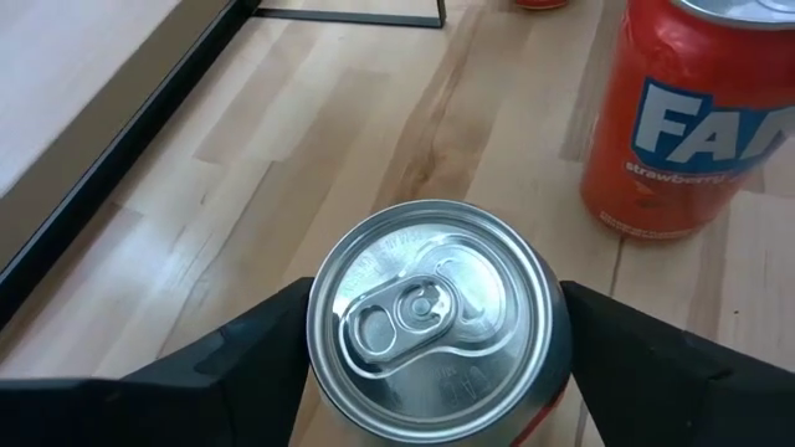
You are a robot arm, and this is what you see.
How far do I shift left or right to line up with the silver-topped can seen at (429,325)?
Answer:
0.4 centimeters left
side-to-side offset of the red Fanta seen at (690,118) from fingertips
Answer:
8.1 centimeters right
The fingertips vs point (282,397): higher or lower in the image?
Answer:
Higher
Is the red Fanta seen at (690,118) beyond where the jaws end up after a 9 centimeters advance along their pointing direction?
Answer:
No
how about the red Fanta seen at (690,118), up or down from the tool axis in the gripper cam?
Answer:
Up
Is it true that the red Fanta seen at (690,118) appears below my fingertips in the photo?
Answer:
No
